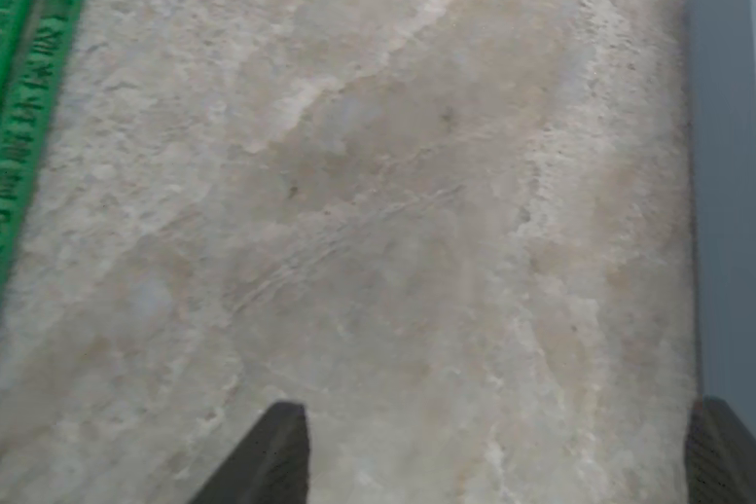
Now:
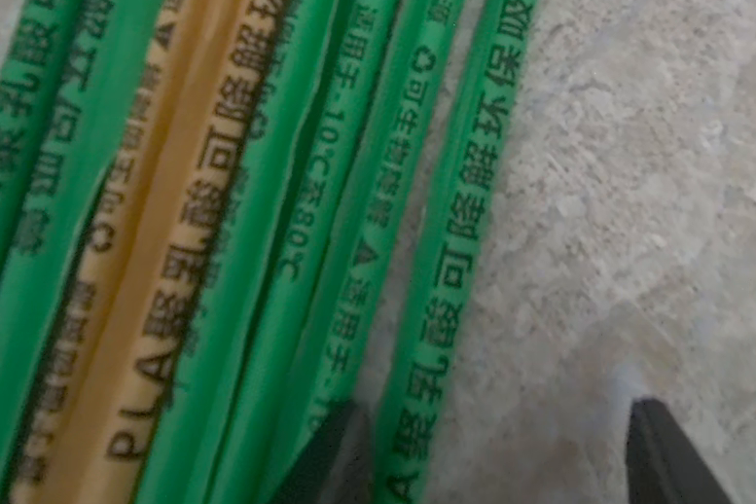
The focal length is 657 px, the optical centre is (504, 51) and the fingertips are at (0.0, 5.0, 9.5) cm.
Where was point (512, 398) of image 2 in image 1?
[55, 314]
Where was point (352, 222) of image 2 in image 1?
out of view
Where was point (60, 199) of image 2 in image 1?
out of view
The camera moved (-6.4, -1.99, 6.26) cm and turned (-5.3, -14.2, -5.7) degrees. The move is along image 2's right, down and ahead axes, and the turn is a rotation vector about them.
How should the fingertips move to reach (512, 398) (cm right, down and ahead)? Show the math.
Match in image 1: (55, 314)
Lens distortion: small
Corrected for the turn = (55, 314) rotated by (5.3, 14.2, 5.7) degrees = (254, 187)
Parallax in x = 254 - 512 = -258 px
Pixels from centre = 254 - 504 = -250 px
Depth = (focal length × move right - pixels from centre × move ahead) / parallax = (657 × (-6.4) - (-250) × 6.26) / (-258) = (-4204.8 - (-1565)) / (-258) = -2639.8 / (-258) = 10.2 cm
Right of the camera ≈ 0.1 cm
Down from the camera ≈ 5.0 cm
From the fingertips = (right, down, depth) - fingertips = (0.1, 5.0, 10.2) - (0.0, 5.0, 9.5) = (0.1, 0.0, 0.7) cm
Between the fingers? maybe
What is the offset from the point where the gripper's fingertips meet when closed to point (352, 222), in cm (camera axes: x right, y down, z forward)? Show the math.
Match in image 1: out of view, so can't triangulate
Estimated depth ≈ 10.2 cm
Right of the camera ≈ -2.4 cm
Down from the camera ≈ 2.5 cm
From the fingertips = (right, down, depth) - fingertips = (-2.4, 2.5, 10.2) - (0.0, 5.0, 9.5) = (-2.4, -2.5, 0.7) cm
Between the fingers? no
